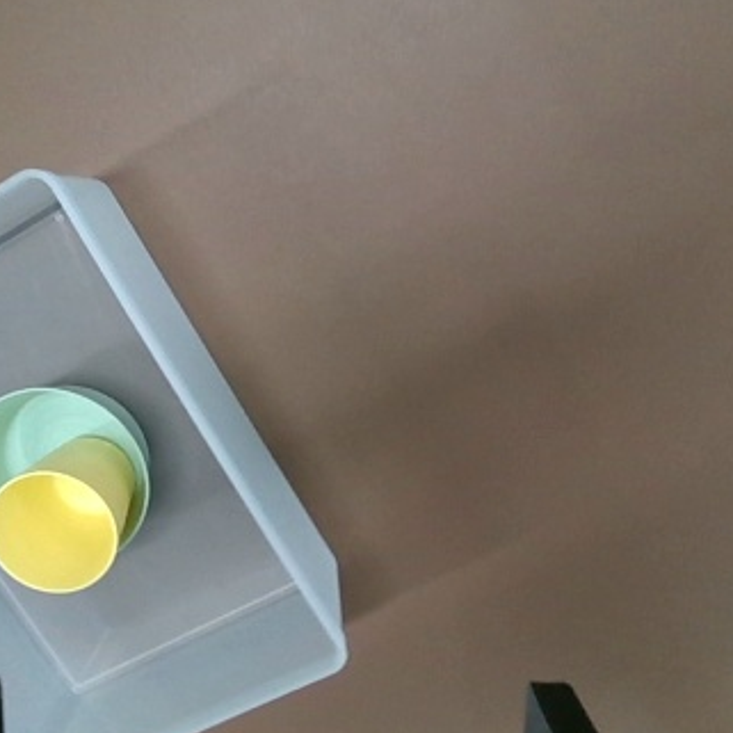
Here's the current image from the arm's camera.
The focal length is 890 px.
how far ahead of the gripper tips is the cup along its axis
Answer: Roughly 35.1 cm.
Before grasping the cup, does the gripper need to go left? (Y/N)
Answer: Y.
